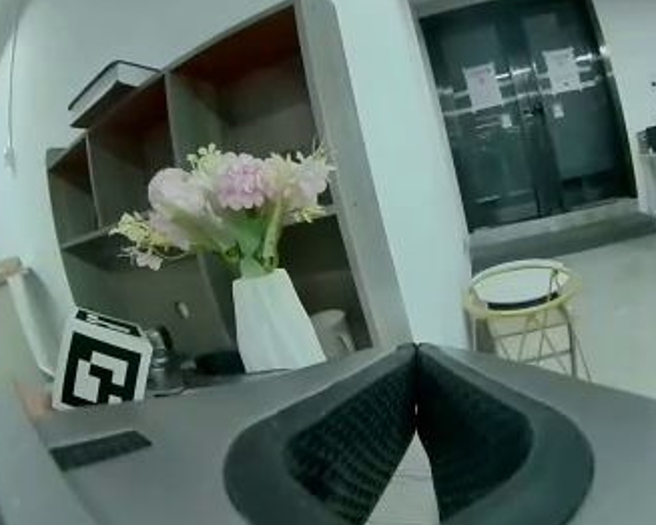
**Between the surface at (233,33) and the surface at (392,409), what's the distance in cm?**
approximately 48.8 centimetres

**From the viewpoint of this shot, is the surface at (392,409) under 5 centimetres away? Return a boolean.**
false

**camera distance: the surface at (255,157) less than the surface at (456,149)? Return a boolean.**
true

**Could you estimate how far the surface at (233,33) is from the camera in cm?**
approximately 36.9 centimetres

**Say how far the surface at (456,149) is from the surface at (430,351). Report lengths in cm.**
approximately 309.6 centimetres

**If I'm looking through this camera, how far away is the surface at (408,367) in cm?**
approximately 10.3 centimetres

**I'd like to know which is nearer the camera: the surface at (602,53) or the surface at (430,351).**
the surface at (430,351)

